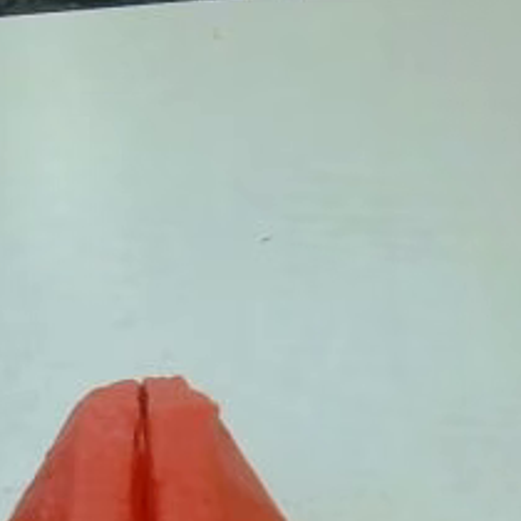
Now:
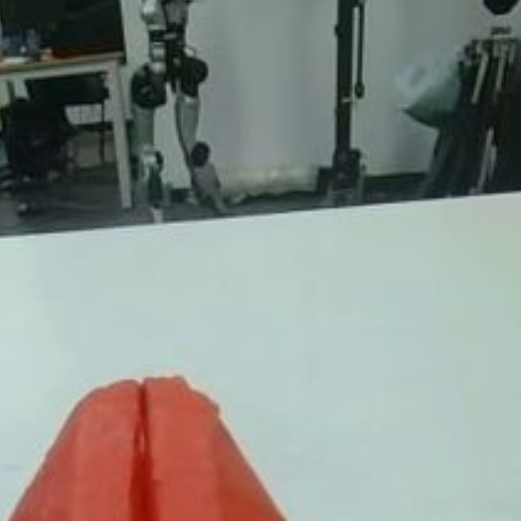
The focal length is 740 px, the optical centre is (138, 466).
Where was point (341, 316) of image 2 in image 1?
[429, 89]
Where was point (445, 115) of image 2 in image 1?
out of view
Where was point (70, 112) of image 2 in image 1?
out of view
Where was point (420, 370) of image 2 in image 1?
[511, 140]
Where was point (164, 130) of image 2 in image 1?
out of view
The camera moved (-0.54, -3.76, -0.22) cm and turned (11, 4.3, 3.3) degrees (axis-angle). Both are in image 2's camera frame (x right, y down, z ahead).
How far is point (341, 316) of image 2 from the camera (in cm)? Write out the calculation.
In image 1: (429, 89)
Lens distortion: small
Corrected for the turn = (429, 89) rotated by (-11, -4.3, -3.3) degrees = (332, 248)
Disparity in y = 248 - 316 = -68 px
Pixels from centre = 248 - 466 = -218 px
Depth = (focal length * move down - pixels from centre * move ahead) / disparity = (740 * (-3.76) - (-218) * (-0.22)) / (-68) = (-2782.4 - 47.96) / (-68) = -2830.36 / (-68) = 41.6 cm
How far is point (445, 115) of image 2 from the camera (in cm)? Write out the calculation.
In image 1: out of view, so can't triangulate
Depth by eye ~ 254.9 cm
